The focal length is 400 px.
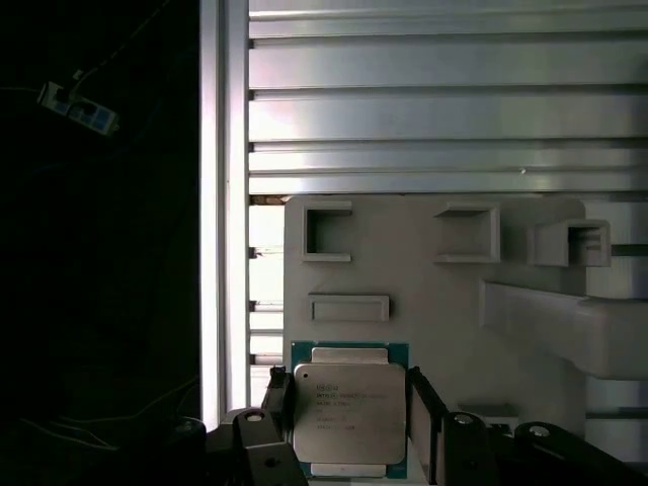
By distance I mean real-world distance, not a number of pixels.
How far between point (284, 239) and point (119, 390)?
3.547 feet

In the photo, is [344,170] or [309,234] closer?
[309,234]

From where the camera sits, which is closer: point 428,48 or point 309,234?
point 309,234

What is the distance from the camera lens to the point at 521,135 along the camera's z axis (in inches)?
11.56

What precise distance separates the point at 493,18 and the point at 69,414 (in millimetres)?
1367

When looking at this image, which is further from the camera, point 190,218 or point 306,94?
point 190,218

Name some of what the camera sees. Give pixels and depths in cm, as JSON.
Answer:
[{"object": "cpu", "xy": [349, 415], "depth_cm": 15.0}]

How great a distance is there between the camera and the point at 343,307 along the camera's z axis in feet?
0.916

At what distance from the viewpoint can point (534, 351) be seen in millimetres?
286

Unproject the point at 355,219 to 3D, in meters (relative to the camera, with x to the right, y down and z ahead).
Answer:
(0.025, -0.023, 0.292)

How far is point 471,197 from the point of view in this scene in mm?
294

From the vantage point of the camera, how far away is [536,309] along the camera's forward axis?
0.204 meters

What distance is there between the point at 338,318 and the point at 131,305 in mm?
1022

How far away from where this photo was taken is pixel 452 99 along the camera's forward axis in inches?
11.66

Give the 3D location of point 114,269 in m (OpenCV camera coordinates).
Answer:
(-0.588, 0.054, 1.133)

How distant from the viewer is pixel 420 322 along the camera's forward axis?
11.35 inches

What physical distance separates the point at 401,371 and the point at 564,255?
16.1 centimetres

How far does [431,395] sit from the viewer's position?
0.438 ft
